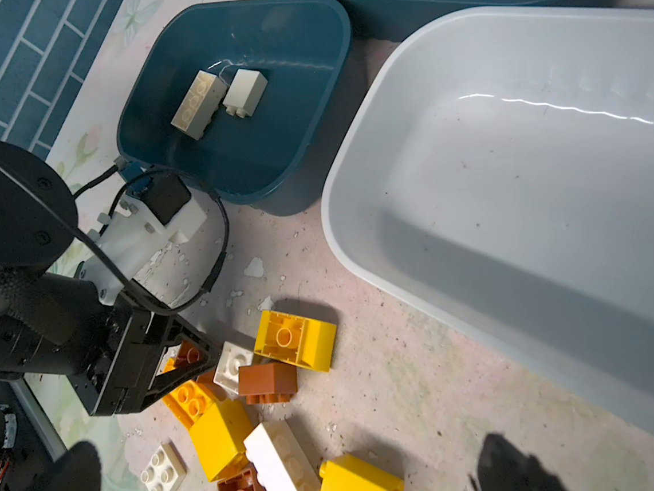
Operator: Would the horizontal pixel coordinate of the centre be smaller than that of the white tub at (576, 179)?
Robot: yes
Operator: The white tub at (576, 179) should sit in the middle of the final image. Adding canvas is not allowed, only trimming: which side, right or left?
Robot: left
